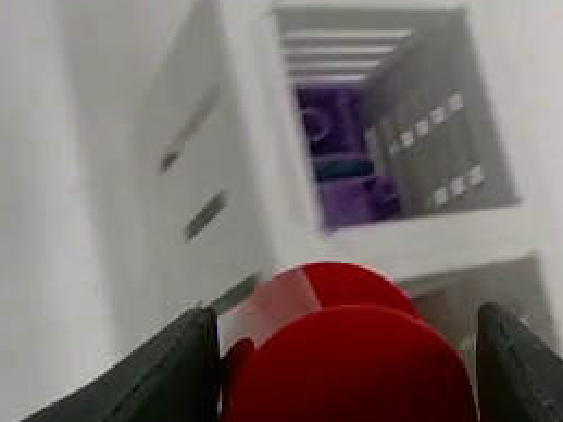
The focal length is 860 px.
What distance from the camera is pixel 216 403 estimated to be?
0.449ft

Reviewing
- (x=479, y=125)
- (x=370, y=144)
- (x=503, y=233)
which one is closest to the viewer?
(x=503, y=233)

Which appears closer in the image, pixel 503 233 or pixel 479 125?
pixel 503 233

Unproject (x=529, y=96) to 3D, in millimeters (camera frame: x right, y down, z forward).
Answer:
(140, -65, 474)

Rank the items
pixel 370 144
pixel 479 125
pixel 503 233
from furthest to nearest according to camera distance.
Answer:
pixel 370 144 → pixel 479 125 → pixel 503 233

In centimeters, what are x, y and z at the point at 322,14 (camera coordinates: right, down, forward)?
(1.4, -6.5, 28.4)

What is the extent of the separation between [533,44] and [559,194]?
0.09 metres

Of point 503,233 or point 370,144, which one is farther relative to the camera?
point 370,144

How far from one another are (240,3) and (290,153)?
0.05m

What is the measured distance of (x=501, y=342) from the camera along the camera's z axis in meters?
0.12

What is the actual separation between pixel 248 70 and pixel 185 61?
0.04m

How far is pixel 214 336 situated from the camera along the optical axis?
0.14m

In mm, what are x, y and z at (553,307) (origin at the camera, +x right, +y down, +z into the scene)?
(90, 32, 276)

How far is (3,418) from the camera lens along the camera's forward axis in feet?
1.09

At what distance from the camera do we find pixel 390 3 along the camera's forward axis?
0.947ft

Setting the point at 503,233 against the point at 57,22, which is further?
the point at 57,22

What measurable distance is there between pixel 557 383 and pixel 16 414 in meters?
0.27

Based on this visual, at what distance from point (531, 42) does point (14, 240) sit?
30.4 cm

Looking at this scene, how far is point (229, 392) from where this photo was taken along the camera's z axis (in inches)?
5.08

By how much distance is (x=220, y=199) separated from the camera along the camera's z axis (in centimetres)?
28.4

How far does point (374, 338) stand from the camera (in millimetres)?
126

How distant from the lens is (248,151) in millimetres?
257

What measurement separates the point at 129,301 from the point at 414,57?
152mm
